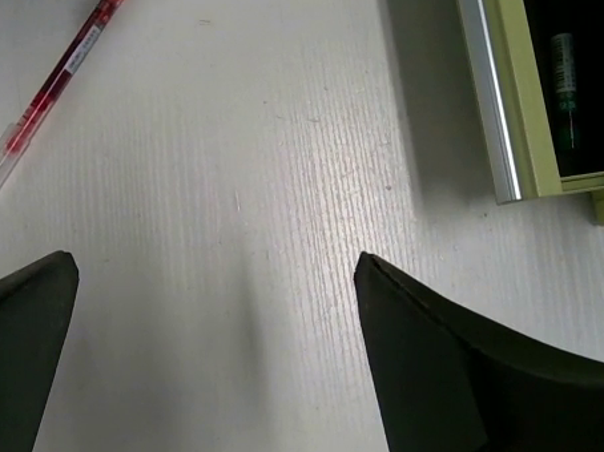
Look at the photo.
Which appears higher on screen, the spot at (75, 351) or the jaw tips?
the jaw tips
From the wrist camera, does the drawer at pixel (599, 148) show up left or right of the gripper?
right
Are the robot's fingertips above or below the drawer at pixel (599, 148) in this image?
below
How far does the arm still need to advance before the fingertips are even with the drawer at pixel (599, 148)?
about 4.3 inches
